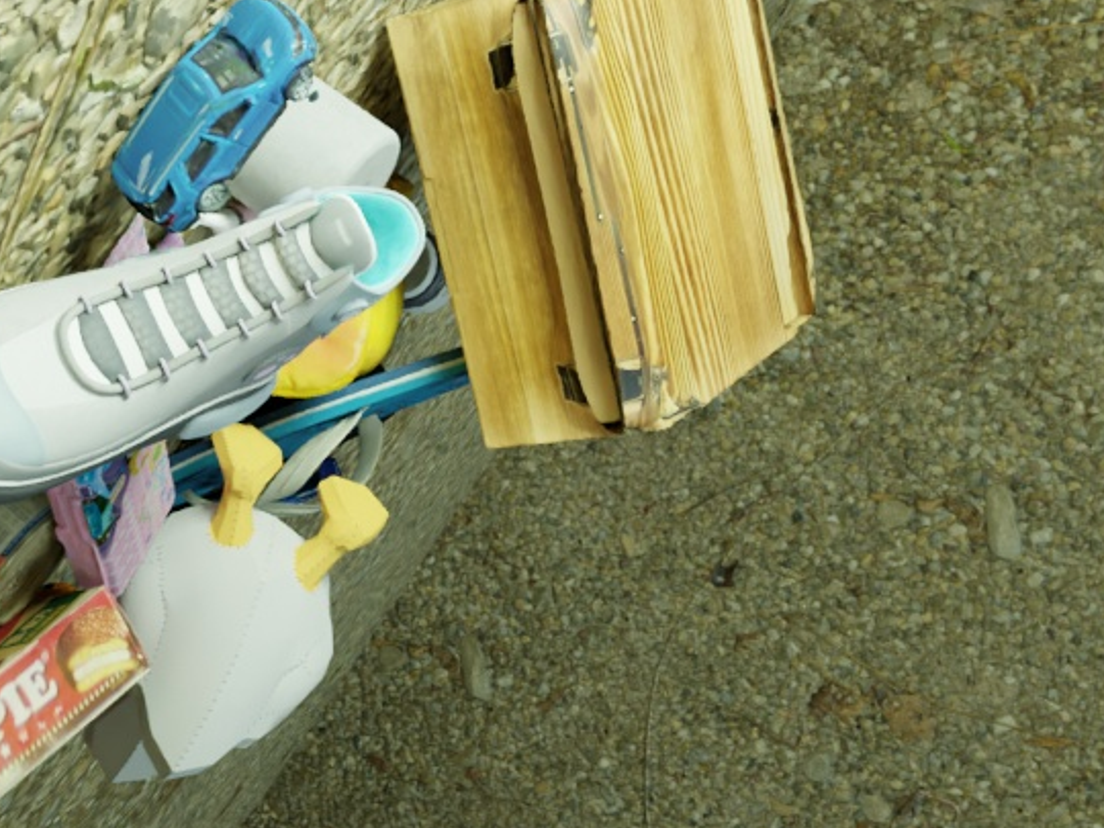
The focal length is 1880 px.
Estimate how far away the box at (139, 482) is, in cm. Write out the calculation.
Edges: (151, 248), (69, 574)
Real size ≈ 18.5 cm
Size in pixels = √((151 - 69)² + (574 - 248)²) = 336 px
Depth = focal length × real size / size in pixels = 1880 × 18.5 / 336 = 103.5 cm
